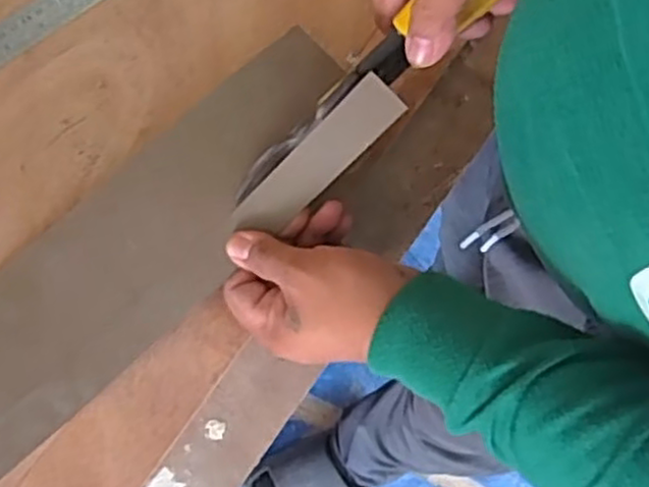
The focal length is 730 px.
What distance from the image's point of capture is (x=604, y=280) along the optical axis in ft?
1.10

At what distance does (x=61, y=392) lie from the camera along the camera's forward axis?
424 millimetres

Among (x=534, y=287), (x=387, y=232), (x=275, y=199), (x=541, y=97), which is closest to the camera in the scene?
(x=541, y=97)

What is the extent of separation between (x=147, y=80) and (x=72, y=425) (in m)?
0.23

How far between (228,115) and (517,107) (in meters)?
0.18

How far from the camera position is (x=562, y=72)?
0.31m

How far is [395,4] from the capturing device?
1.408ft

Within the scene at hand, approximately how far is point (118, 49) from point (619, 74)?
33.0cm

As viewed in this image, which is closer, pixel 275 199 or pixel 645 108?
pixel 645 108

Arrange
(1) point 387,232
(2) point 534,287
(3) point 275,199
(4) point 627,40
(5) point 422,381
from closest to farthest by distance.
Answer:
(4) point 627,40 < (5) point 422,381 < (3) point 275,199 < (1) point 387,232 < (2) point 534,287

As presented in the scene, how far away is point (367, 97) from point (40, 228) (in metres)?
0.22

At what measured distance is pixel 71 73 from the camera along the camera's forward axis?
1.559 ft

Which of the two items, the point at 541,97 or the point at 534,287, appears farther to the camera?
the point at 534,287

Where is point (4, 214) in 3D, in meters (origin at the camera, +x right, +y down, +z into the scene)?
(-0.204, -0.018, 0.446)

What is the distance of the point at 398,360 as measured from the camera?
0.39 meters

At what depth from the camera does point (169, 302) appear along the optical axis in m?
0.44

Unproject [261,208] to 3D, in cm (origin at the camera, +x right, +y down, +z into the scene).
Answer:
(-3.9, -2.1, 44.0)

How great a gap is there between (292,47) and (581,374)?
0.26m

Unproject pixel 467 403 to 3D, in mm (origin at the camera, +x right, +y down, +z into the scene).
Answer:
(68, 77, 369)

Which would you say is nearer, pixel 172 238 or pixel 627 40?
pixel 627 40

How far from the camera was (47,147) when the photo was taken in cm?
46.1

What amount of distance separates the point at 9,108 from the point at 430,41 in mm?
274

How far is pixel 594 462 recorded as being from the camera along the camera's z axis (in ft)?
1.10
